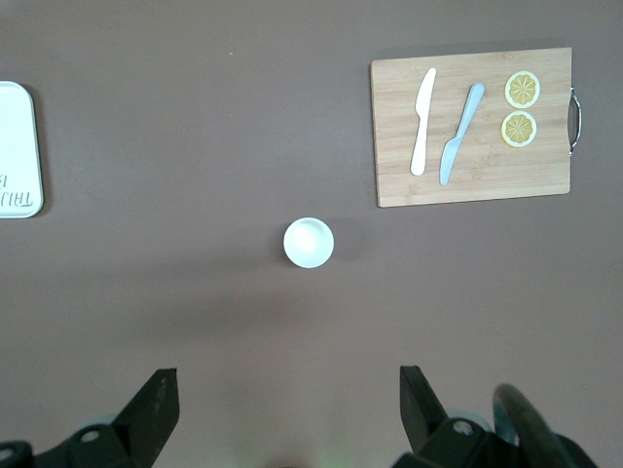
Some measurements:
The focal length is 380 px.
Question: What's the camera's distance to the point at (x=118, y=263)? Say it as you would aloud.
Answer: Sixty-five centimetres

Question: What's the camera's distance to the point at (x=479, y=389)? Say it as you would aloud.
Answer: Seventy centimetres

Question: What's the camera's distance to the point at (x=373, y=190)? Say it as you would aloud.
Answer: Sixty-five centimetres

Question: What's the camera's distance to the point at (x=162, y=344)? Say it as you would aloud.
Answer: Sixty-seven centimetres

